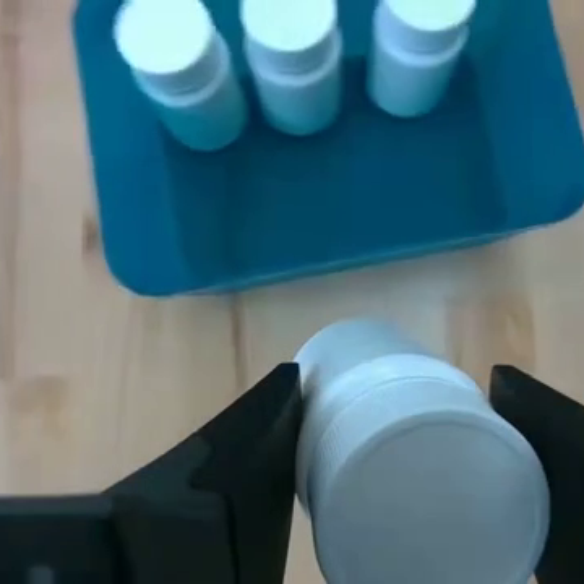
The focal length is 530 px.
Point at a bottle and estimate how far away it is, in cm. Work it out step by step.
Location: (174, 51)
Endpoints: (143, 92), (225, 46)
Span in pixels = √((225 − 143)² + (92 − 46)²) = 94 px
Physical span ≈ 3.8 cm
Depth = focal length × physical span ÷ span in pixels = 530 × 3.8 ÷ 94 = 21.4 cm
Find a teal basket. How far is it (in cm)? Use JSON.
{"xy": [286, 208], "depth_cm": 27.3}
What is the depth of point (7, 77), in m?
0.277
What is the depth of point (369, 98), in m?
0.281
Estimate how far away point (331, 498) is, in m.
0.085
